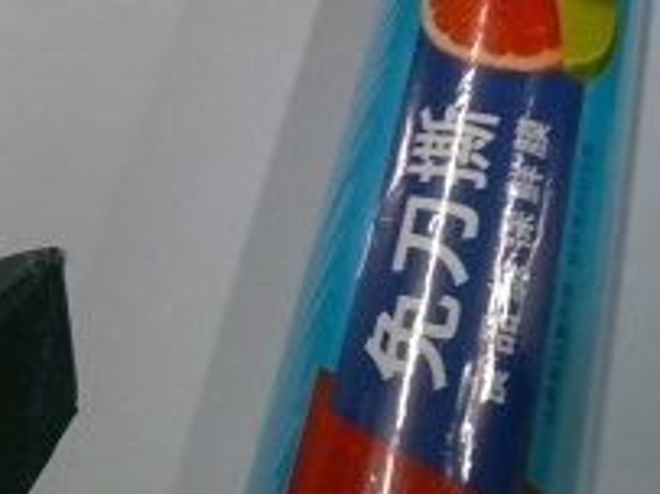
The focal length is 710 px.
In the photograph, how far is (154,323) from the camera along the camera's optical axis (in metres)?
0.179

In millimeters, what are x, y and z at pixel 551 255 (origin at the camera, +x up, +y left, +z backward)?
(-1, -36, -116)

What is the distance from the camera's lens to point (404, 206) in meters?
0.119

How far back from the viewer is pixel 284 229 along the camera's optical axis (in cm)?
18.2

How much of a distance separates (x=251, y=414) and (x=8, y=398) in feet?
0.312

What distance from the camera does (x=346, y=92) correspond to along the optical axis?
192mm

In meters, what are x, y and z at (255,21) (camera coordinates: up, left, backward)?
(0.066, 0.022, -0.204)

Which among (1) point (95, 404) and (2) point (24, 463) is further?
(1) point (95, 404)

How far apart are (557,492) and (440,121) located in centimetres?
6.4

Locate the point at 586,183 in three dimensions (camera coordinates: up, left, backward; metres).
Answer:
(0.011, -0.044, -0.122)

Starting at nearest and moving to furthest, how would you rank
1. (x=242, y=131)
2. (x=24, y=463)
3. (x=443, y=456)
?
(x=24, y=463)
(x=443, y=456)
(x=242, y=131)

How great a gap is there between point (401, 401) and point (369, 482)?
0.043 feet

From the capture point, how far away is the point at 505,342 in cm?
11.1

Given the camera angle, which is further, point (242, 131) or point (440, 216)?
point (242, 131)

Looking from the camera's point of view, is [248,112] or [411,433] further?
[248,112]

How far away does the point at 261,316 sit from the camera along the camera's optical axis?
17.6 cm

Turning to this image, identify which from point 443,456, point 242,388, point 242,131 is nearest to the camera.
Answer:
point 443,456

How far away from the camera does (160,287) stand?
0.182 meters

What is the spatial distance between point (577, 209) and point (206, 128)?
11.0 centimetres

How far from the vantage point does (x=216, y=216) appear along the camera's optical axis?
0.186 meters

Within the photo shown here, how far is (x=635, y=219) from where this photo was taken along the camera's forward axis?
0.559ft

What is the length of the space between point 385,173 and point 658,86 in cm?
9.7
